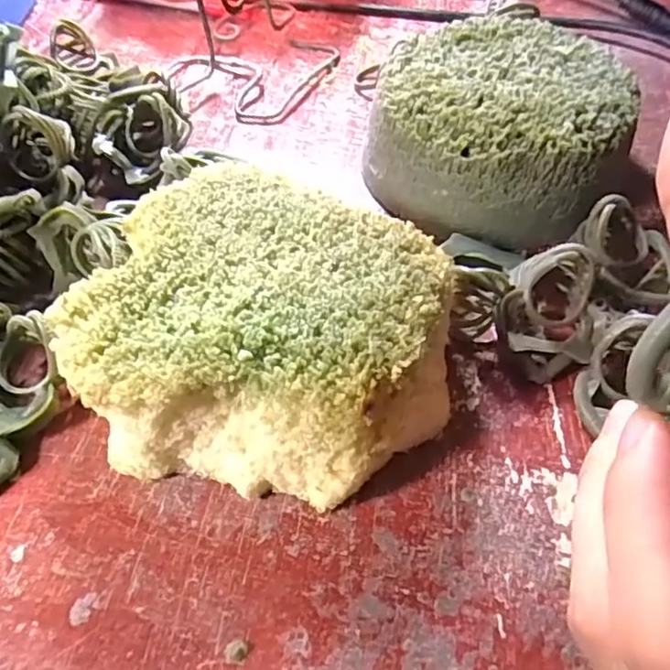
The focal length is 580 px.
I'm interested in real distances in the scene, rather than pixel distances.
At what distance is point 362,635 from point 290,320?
0.085 metres

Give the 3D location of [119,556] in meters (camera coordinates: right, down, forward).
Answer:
(-0.061, 0.063, 0.164)

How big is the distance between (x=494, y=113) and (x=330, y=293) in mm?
102

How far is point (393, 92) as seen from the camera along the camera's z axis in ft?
0.749

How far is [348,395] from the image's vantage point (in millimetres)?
150

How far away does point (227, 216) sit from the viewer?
0.187 metres

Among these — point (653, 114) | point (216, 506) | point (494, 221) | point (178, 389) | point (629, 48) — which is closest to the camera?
point (178, 389)

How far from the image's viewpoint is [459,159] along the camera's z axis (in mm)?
213

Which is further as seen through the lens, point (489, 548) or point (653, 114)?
point (653, 114)

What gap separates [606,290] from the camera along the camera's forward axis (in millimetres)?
214

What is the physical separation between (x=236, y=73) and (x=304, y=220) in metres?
0.172

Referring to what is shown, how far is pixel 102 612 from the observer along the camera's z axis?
6.12 inches

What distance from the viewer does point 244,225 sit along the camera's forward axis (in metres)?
0.184

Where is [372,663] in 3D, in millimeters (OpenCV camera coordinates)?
(10, 84, 147)

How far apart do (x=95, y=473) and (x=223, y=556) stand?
0.163 ft

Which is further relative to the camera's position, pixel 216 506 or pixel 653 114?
pixel 653 114

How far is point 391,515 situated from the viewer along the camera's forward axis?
0.558 feet

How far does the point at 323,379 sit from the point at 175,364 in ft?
0.128

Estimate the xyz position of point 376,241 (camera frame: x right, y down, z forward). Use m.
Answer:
(0.013, -0.029, 0.179)

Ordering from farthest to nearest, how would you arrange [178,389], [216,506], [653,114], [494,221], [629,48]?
[629,48]
[653,114]
[494,221]
[216,506]
[178,389]

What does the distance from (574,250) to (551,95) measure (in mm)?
73

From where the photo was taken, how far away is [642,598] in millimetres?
94

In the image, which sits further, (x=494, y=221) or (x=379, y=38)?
(x=379, y=38)
